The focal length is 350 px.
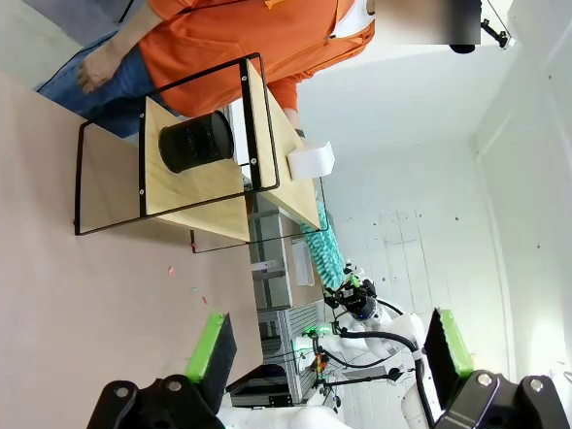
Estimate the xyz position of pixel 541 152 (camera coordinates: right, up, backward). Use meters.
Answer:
(1.764, 0.436, -1.962)

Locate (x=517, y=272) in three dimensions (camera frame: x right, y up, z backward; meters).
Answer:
(2.114, -0.518, -2.712)

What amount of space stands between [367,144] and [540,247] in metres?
1.913

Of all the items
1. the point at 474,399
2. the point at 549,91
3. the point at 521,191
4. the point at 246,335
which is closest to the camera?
the point at 474,399

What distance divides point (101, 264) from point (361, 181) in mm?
3404

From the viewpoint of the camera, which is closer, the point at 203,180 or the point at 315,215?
the point at 203,180

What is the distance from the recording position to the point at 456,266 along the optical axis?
3.295m

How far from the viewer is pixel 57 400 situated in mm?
385

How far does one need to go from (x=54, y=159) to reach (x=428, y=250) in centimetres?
350.5

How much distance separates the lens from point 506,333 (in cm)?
298.9

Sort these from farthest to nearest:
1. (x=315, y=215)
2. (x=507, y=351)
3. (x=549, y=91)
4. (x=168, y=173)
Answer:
(x=507, y=351)
(x=549, y=91)
(x=315, y=215)
(x=168, y=173)

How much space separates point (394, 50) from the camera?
2.027 m

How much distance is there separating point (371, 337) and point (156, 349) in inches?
24.62

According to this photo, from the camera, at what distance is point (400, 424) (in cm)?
315.0

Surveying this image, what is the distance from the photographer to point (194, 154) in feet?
1.750

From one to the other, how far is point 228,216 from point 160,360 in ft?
1.124

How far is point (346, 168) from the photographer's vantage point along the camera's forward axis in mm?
3803

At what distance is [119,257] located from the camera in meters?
0.616

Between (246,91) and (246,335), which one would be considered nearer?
(246,91)

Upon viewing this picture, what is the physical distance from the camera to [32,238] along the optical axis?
0.425 m

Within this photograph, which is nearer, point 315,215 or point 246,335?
point 315,215

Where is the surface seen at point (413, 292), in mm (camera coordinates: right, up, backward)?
(1318, -805, -3428)

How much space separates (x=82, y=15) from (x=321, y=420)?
239.1cm
